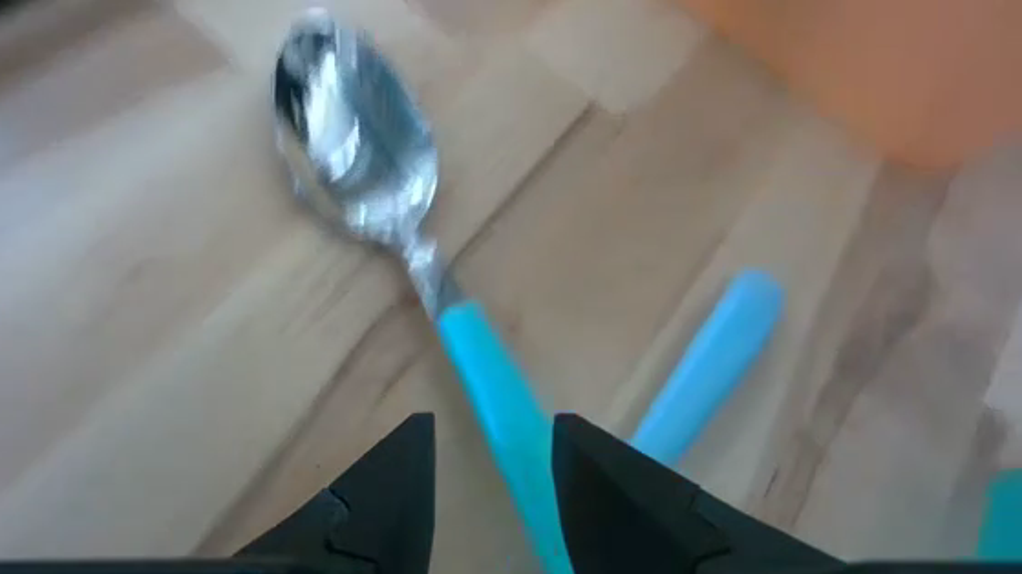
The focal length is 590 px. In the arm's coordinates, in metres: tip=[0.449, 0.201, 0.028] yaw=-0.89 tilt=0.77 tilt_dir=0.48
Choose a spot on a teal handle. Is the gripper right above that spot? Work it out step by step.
Teal handle: pixel (496, 390)
Spot straight below the gripper: (462, 468)
Error right in the picture ≈ 0.007 m
Error up in the picture ≈ 0.017 m
Picture right, in the arm's axes = (cos(yaw), sin(yaw)) = (cos(-0.89), sin(-0.89)) = (0.629, -0.777)
Picture up, in the arm's axes = (-sin(yaw), cos(yaw)) = (0.777, 0.629)
Move = error right · picture right + error up · picture up = 0.007 · (0.629, -0.777) + 0.017 · (0.777, 0.629) = (0.018, 0.005) m
Goal = tip + move = (0.449, 0.201) + (0.018, 0.005) = (0.467, 0.206) m
Length of the move = √(0.018² + 0.005²) = 0.019 m
Lined up (within 0.02 m)? 0.019 < 0.02, so yes
